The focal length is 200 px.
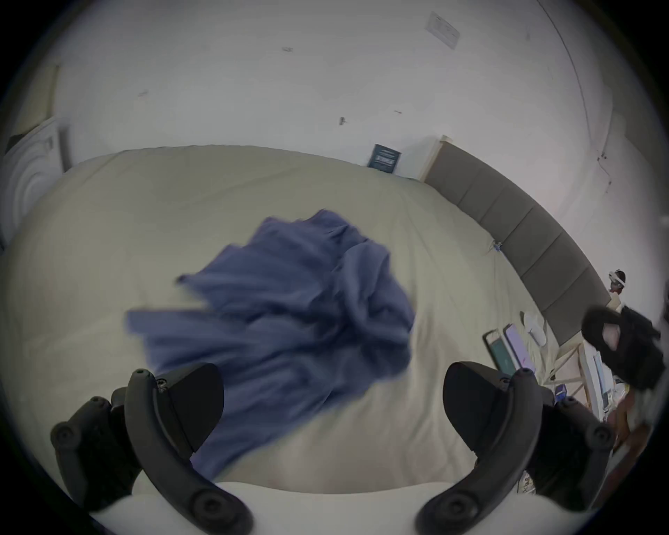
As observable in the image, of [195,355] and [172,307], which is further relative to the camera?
[172,307]

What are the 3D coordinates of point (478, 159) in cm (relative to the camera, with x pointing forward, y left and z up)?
(71.1, -70.9, 53.6)

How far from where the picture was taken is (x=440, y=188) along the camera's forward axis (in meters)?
0.940

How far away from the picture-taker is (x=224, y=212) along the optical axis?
0.323 meters

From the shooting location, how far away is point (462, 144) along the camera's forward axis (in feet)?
3.208

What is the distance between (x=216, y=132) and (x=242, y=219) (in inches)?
28.59

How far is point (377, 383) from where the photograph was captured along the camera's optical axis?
213 mm

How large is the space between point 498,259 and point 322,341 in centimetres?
72.6

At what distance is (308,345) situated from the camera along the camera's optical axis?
0.205 metres

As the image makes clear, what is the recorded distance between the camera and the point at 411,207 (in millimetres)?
622

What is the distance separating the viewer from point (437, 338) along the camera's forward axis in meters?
0.287

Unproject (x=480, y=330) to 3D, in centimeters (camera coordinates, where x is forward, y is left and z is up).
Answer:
(33.4, -30.8, -13.2)

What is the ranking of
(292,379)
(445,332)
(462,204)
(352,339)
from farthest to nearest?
(462,204)
(445,332)
(352,339)
(292,379)

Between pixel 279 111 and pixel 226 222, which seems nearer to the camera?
pixel 226 222

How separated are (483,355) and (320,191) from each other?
53.6 cm

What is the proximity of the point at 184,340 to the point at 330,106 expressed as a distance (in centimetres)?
100.8

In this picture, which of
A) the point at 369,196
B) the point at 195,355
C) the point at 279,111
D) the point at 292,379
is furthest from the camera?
the point at 279,111

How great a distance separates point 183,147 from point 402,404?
99.0 cm

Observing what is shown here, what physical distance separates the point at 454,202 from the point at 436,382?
926mm

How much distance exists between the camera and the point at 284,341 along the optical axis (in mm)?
196

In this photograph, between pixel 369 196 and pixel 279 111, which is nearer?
pixel 369 196

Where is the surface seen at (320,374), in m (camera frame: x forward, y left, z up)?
(0.188, 0.016, -0.112)

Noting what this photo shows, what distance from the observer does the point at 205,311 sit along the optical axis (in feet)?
0.647
